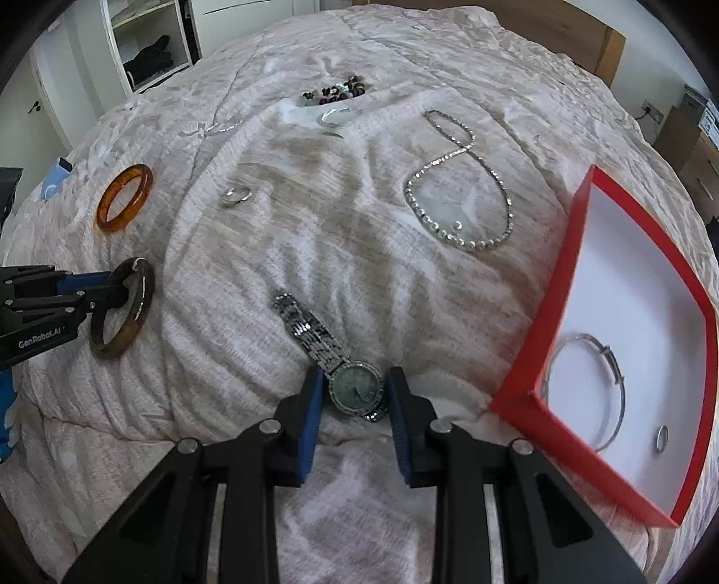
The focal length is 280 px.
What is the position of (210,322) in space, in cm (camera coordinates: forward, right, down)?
(11.8, -6.9, 0.9)

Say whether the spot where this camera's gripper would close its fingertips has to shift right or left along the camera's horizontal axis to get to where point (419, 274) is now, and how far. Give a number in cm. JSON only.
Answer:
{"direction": "right", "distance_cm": 2.9}

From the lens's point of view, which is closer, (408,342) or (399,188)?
(408,342)

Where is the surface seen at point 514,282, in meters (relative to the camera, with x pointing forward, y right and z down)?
(0.129, 0.084, -0.010)

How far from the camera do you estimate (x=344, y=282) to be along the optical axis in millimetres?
127

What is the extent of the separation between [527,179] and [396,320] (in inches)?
6.29

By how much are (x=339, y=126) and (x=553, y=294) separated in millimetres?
188

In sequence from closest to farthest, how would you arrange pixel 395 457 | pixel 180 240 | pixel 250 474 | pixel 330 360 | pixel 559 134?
pixel 250 474
pixel 395 457
pixel 330 360
pixel 180 240
pixel 559 134

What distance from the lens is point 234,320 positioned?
0.119 meters

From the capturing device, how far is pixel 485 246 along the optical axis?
137mm

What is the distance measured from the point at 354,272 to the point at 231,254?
6.6cm

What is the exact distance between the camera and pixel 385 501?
0.081 m

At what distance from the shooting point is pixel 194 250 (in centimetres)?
13.5

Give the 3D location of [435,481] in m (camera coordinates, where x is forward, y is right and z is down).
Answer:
(0.061, 0.022, 0.049)

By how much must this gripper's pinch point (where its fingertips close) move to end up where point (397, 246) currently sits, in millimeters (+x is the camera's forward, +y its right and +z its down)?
(6, 20, -65)

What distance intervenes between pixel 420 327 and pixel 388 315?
1.5cm

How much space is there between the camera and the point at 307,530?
7.5cm

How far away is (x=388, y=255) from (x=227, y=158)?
141 mm

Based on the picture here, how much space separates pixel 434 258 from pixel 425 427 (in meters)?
0.085

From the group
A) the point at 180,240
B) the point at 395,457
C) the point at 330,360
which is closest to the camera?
the point at 395,457

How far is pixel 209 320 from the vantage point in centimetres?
11.9

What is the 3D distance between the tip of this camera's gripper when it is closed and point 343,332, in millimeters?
28

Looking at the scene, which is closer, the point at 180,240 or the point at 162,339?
the point at 162,339

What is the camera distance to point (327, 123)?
191 millimetres

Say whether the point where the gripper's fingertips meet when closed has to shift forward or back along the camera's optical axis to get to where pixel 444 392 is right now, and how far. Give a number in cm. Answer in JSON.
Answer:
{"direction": "back", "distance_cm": 2.4}

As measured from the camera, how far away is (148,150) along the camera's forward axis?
0.196 m
